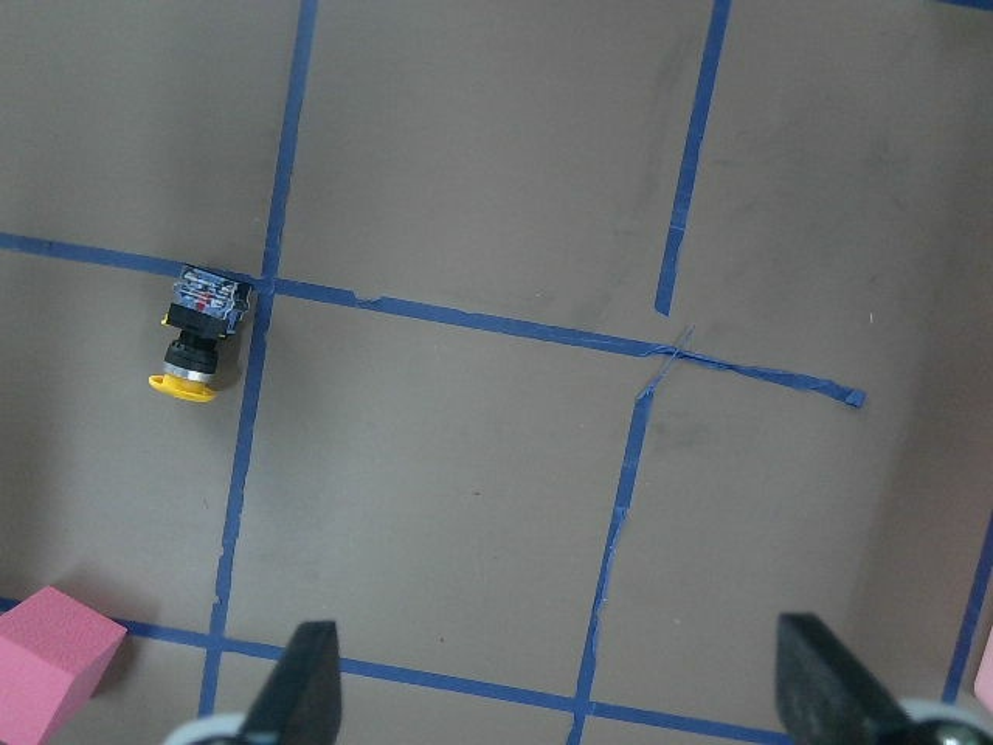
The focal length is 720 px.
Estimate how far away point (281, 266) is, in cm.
44.5
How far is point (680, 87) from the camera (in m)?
0.432
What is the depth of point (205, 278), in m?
0.418
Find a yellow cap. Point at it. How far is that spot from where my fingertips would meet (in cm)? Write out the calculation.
Where the fingertips would meet: pixel (553, 634), depth ≈ 16.0 cm
Yellow cap: pixel (166, 384), depth ≈ 42.0 cm
Ahead = object depth - fingertip depth = 42.0 - 16.0 = 26.0 cm
Right of the fingertips ≈ -20.6 cm
Down from the fingertips ≈ -5.3 cm
Distance = √(ahead² + right² + down²) = √(26.0² + (-20.6)² + (-5.3)²) = 33.6 cm
